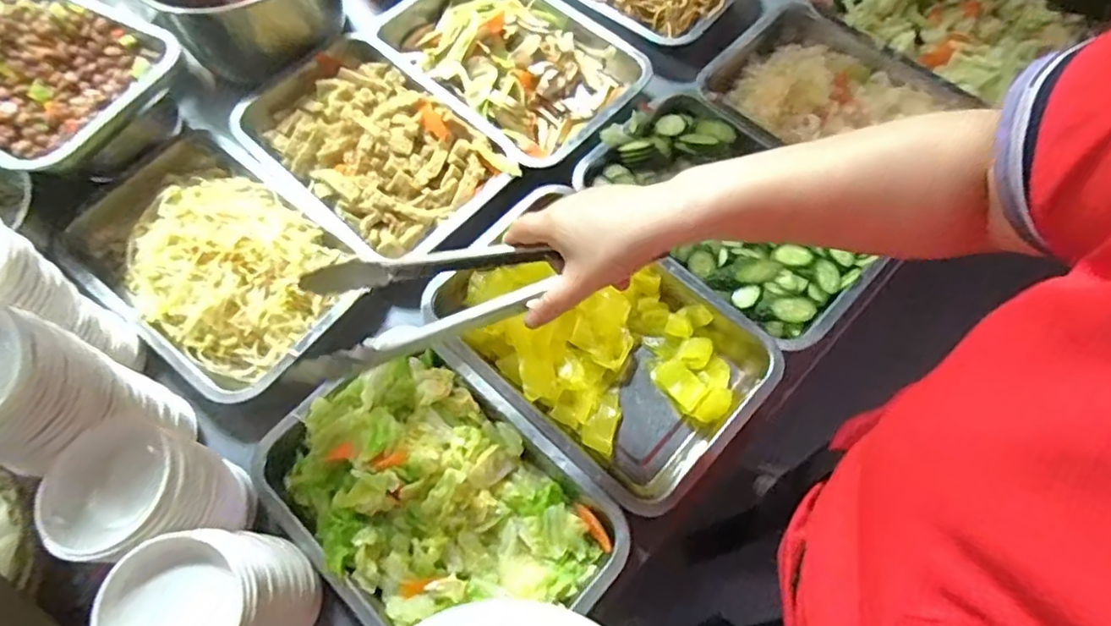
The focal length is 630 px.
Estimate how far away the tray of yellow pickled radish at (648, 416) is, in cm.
60.0
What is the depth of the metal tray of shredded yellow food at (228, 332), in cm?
63.2
